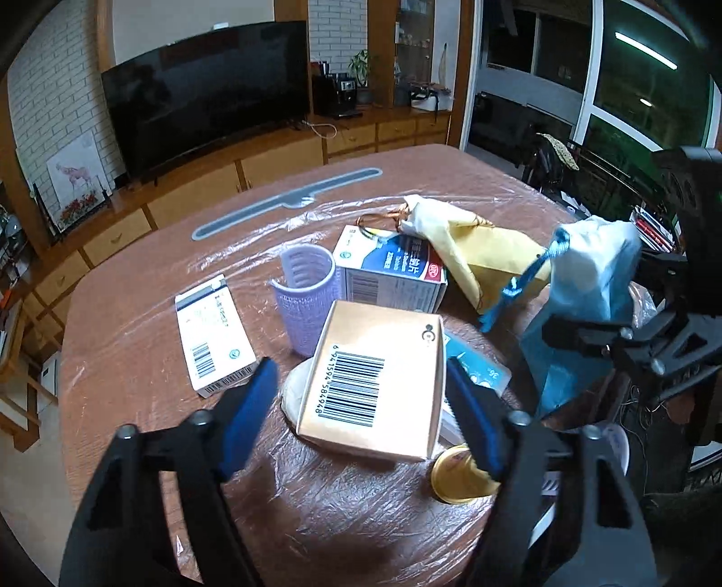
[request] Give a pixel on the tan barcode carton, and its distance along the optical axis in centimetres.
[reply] [377, 377], 10 centimeters
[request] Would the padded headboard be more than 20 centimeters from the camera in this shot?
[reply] This image doesn't seem to have a padded headboard in it.
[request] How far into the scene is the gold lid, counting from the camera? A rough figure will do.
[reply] 10 centimeters
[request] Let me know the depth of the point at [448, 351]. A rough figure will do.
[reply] 16 centimeters
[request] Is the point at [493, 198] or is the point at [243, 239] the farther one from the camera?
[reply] The point at [493, 198]
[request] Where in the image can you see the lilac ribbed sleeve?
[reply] [307, 298]
